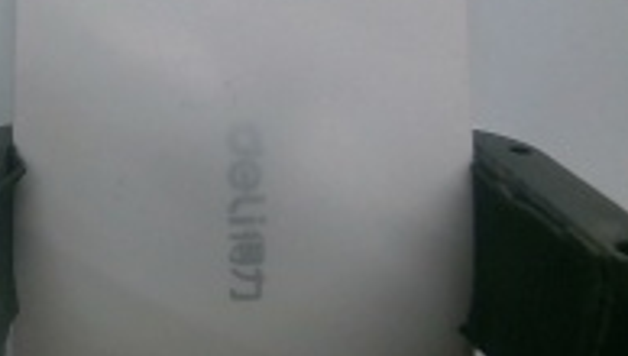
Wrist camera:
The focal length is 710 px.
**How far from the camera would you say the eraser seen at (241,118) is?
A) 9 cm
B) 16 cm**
A)

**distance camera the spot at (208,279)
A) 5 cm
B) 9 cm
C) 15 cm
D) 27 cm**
B)

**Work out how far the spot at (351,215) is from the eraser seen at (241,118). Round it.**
2 cm

